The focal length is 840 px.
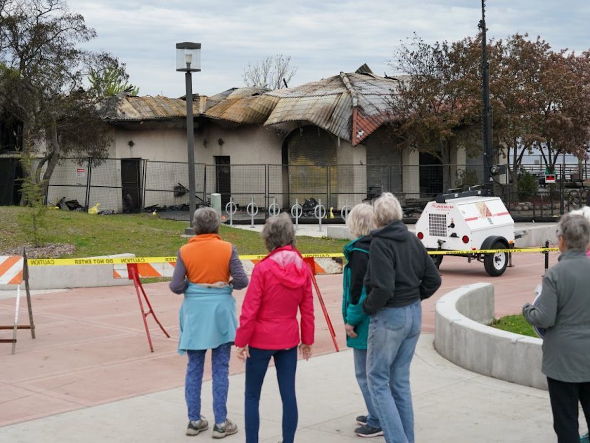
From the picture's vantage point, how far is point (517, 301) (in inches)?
524

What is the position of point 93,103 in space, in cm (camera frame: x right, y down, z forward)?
(-728, -425, 3015)

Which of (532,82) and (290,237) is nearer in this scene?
(290,237)

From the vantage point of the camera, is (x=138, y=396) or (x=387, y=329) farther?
(x=138, y=396)

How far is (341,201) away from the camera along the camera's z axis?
33.7 m

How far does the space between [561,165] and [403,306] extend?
33.4 metres

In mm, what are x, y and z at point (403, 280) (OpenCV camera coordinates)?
(705, 383, 5481)

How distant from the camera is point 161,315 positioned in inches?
464

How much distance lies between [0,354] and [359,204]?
5.10 meters

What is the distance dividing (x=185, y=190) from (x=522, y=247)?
50.9ft

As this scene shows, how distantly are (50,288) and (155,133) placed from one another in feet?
72.0

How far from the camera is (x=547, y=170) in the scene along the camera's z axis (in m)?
45.3

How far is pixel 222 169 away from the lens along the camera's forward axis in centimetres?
3641

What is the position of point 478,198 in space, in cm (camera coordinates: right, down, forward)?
(370, -46, 1703)

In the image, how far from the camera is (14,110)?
2949 cm

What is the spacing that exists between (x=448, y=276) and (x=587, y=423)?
11.4m

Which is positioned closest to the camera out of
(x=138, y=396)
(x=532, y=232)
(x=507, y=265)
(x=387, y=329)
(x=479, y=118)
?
(x=387, y=329)

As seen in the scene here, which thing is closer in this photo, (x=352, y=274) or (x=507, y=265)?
(x=352, y=274)

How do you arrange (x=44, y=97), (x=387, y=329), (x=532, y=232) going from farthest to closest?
(x=44, y=97)
(x=532, y=232)
(x=387, y=329)

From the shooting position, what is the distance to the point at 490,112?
29522 millimetres

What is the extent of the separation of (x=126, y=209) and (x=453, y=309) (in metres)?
25.0

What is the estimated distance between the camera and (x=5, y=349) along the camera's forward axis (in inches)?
374

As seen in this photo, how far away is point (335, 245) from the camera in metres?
21.4
